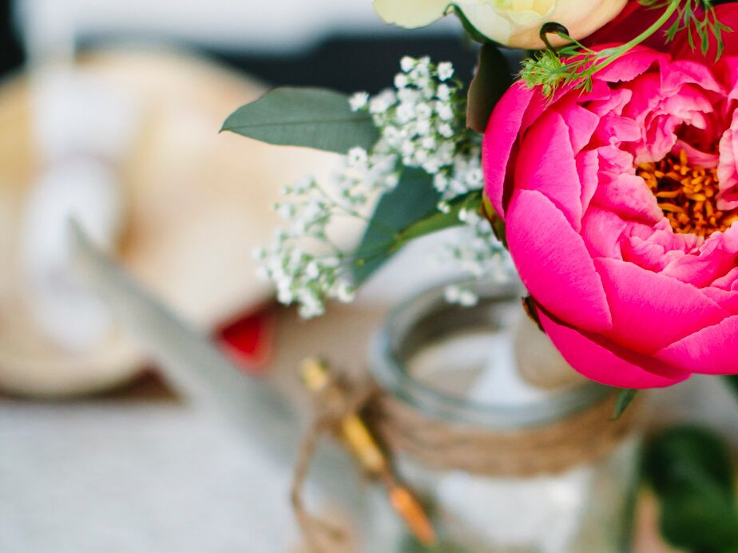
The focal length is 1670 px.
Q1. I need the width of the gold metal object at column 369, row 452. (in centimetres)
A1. 1.0 centimetres.

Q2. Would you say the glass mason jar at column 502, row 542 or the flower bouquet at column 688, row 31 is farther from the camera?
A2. The glass mason jar.

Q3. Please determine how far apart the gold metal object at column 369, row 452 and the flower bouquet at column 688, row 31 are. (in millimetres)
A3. 195 millimetres.

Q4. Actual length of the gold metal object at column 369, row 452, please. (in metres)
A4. 0.075 metres.

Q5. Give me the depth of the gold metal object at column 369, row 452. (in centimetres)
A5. 55.1 centimetres.

